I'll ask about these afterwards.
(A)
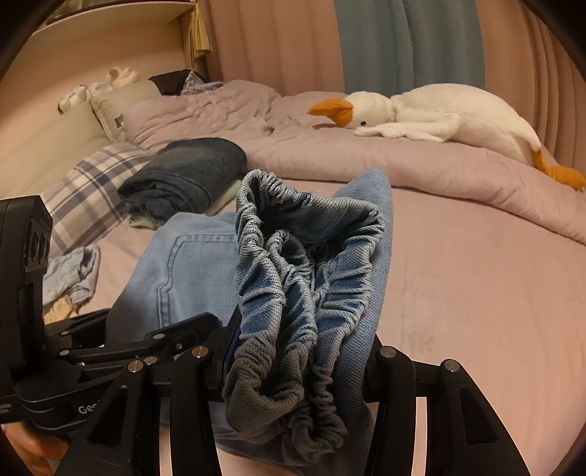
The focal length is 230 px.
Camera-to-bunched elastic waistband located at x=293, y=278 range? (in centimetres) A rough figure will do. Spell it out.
nine centimetres
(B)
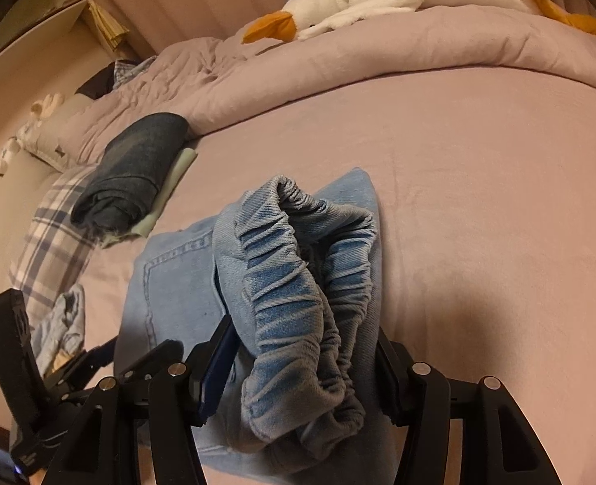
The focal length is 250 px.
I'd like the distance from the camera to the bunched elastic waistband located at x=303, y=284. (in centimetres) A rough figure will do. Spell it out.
eight centimetres
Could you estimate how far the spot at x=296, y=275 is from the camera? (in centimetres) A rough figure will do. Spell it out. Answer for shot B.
nine centimetres
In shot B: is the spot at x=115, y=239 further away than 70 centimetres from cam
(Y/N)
N
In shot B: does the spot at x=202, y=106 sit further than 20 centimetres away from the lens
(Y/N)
Y
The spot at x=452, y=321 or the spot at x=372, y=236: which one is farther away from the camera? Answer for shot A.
the spot at x=452, y=321
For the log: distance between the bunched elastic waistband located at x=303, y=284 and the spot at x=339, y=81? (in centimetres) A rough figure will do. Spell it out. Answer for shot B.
thirty-two centimetres
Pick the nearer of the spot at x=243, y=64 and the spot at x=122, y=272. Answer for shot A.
the spot at x=122, y=272
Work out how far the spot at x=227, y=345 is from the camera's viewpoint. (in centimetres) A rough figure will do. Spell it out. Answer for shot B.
nine centimetres
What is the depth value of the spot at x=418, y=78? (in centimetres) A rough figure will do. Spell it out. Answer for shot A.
seventy-five centimetres
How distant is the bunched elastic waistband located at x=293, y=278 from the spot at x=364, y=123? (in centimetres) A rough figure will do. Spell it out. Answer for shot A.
sixty centimetres
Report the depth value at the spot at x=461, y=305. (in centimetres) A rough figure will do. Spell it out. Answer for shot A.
eighteen centimetres
